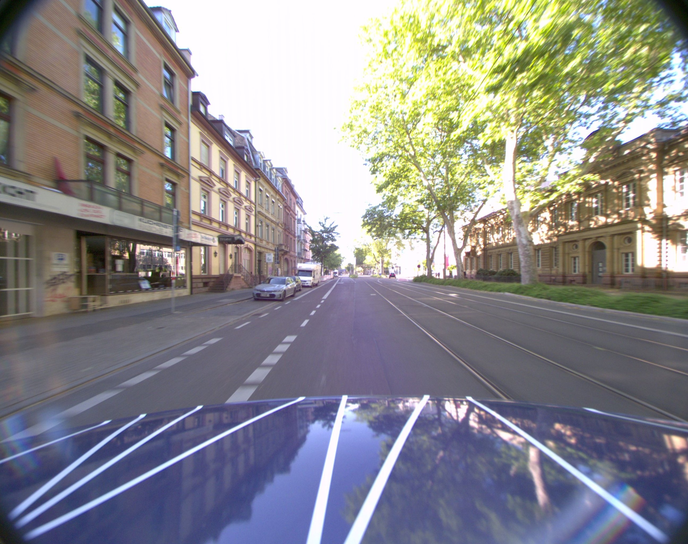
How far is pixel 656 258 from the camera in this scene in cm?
1702

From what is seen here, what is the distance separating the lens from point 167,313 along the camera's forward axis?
9727mm

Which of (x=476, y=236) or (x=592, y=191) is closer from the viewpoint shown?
(x=592, y=191)

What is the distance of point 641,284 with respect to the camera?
57.6ft

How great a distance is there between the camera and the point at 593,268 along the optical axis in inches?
861

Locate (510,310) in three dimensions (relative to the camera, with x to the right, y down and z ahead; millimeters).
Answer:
(6989, 1506, 10225)

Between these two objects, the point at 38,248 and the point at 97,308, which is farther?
the point at 97,308

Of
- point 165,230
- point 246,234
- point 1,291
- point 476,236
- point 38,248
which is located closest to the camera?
point 1,291

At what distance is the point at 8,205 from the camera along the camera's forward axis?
6075 mm

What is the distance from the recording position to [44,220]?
8.23 metres

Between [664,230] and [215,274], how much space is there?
107 ft

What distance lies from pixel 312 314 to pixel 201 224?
12.4 metres

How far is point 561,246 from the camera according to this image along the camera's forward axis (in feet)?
80.0

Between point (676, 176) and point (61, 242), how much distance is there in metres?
34.2

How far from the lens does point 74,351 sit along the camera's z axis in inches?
206

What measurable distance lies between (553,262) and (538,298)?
18394mm

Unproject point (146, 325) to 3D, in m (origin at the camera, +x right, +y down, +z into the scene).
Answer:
(-6.27, 1.61, 7.63)

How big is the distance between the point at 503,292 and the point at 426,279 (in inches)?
745

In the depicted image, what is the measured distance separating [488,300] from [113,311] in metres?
18.1

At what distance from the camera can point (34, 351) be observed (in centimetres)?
516

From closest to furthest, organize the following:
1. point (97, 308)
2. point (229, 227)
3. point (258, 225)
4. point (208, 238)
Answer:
point (97, 308), point (208, 238), point (229, 227), point (258, 225)

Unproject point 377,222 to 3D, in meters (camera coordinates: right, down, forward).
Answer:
(4.96, -8.03, 37.43)

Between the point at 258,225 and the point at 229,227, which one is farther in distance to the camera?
the point at 258,225
